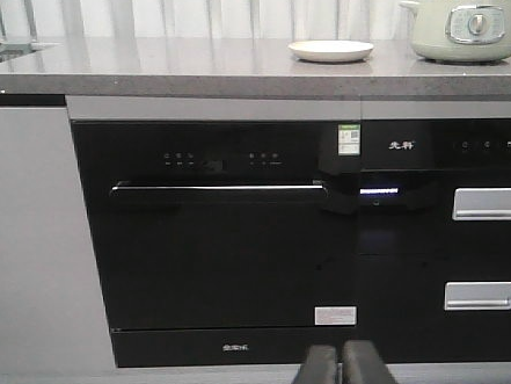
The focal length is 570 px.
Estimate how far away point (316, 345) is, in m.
1.408
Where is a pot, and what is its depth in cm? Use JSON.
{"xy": [455, 29], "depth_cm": 118.7}
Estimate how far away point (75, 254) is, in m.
1.268
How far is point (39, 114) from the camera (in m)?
1.132
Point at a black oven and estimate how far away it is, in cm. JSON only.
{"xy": [439, 239], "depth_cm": 129.3}
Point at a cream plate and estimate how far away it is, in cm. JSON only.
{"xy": [313, 50], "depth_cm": 123.5}
